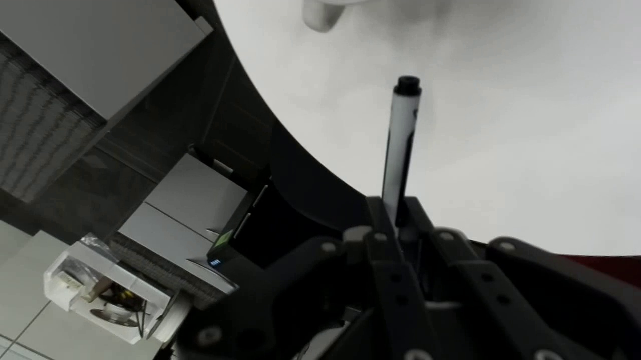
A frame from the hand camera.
What is the distance between pixel x=457, y=183 and the pen seen at x=401, y=135, measured point to point? A rough figure will do.
Answer: 28 centimetres
For my depth test, please say which of the pen seen at x=401, y=135 and pixel x=100, y=320 is the farther object.
Answer: pixel x=100, y=320
With pixel x=457, y=183 as zero, what's the depth of pixel x=102, y=153? A rough figure will do.
Answer: 155 centimetres
